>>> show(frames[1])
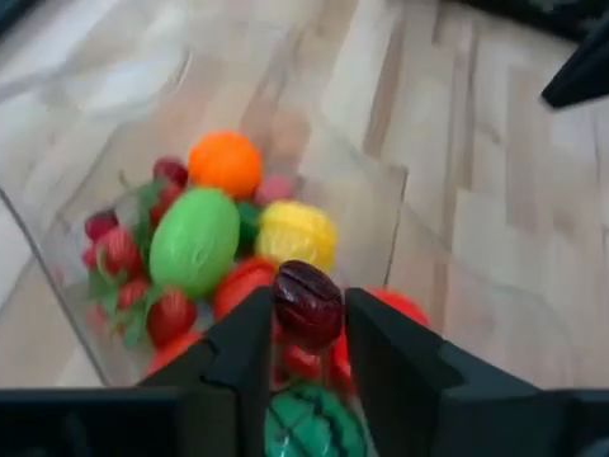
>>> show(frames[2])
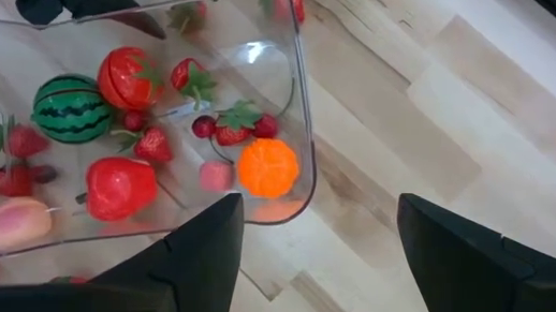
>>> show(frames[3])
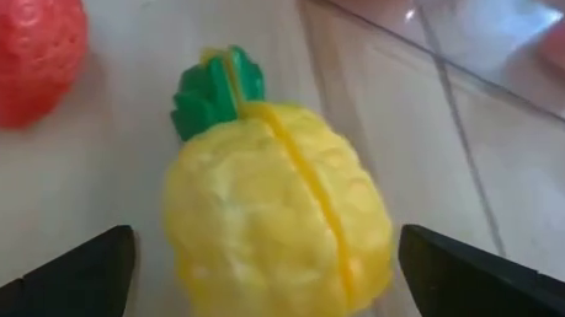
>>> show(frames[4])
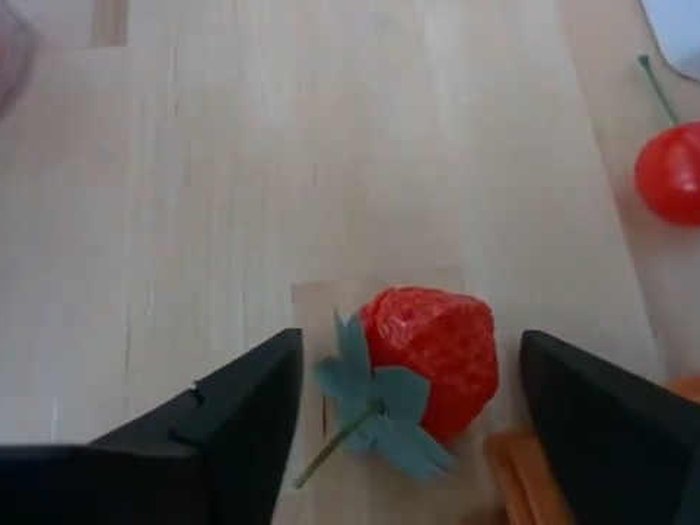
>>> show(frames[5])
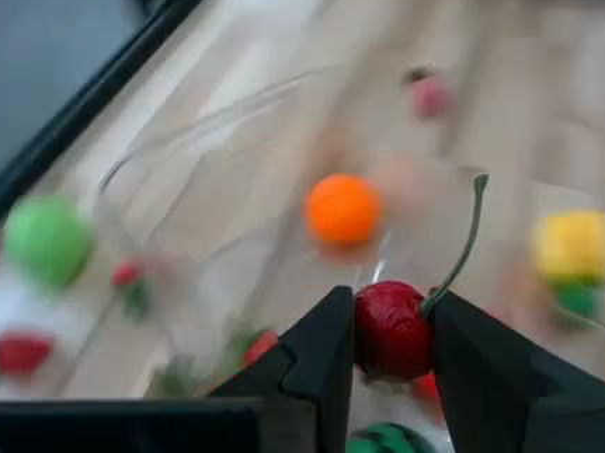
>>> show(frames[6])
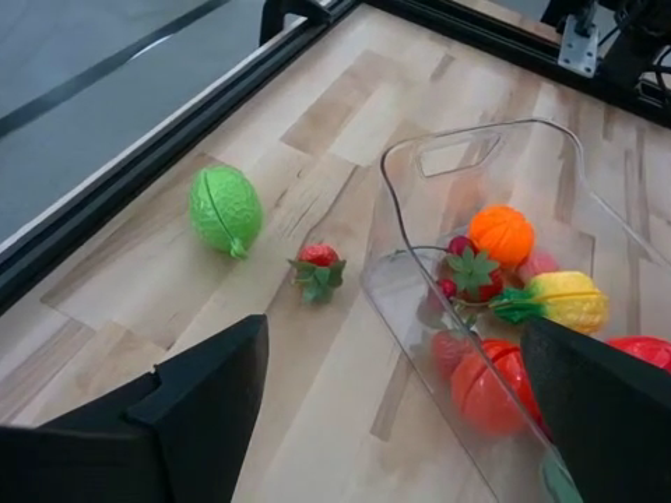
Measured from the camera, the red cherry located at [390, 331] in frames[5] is 9 centimeters away.
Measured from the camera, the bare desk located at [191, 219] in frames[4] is 13 centimeters away.
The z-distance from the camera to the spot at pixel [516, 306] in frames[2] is 6 centimeters.
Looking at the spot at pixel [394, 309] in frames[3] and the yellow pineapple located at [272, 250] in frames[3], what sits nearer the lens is the yellow pineapple located at [272, 250] in frames[3].
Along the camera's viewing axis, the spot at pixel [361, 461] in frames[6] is 26 centimeters out.
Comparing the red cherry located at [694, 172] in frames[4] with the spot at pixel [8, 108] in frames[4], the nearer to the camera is the red cherry located at [694, 172] in frames[4].
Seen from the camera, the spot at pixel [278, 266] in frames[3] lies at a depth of 7 centimeters.
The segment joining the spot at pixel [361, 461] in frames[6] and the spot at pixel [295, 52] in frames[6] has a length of 43 centimeters.
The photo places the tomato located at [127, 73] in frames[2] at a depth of 30 centimeters.
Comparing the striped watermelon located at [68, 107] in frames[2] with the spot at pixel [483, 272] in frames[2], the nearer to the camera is the spot at pixel [483, 272] in frames[2].
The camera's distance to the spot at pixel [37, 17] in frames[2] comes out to 28 centimeters.
